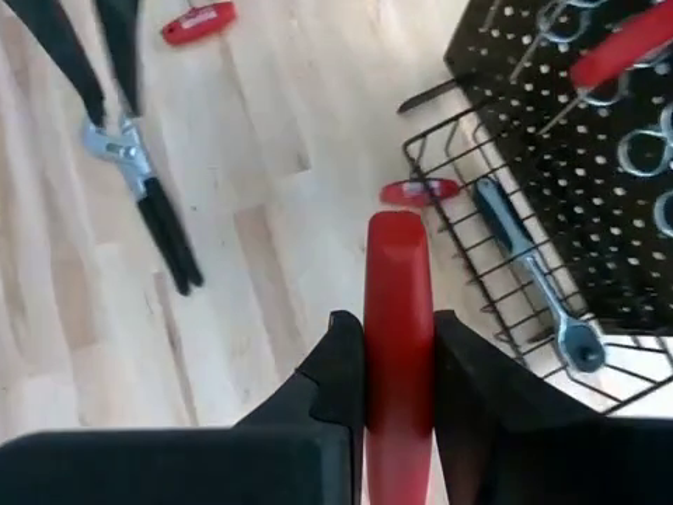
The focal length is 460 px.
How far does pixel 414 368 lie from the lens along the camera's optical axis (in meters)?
0.09

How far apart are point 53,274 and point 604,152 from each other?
18.62 inches

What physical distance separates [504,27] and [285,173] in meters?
0.23

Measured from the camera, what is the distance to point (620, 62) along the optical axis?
0.18 meters

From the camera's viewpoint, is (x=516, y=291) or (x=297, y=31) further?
(x=297, y=31)

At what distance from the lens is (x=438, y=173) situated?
17.40 inches

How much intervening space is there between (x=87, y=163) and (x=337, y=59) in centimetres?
26.7

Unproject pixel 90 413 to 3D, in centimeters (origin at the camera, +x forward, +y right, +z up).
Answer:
(41.1, -22.1, -14.4)

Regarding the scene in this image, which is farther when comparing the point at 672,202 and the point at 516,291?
the point at 516,291

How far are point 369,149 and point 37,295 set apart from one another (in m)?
0.34

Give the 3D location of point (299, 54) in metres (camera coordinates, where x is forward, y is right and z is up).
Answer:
(0.464, -0.038, 0.203)

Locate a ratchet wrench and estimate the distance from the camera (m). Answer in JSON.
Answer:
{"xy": [579, 345], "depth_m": 0.385}

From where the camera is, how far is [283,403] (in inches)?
2.51

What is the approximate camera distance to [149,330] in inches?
16.62

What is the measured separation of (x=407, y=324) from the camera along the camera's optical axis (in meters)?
0.09

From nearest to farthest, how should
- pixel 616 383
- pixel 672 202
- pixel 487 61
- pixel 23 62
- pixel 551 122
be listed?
pixel 672 202, pixel 551 122, pixel 487 61, pixel 616 383, pixel 23 62

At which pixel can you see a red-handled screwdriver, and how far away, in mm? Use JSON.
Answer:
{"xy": [400, 265], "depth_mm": 87}

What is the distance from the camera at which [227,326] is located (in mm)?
423

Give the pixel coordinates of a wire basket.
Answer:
(523,281)

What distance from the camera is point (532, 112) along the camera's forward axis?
355 millimetres
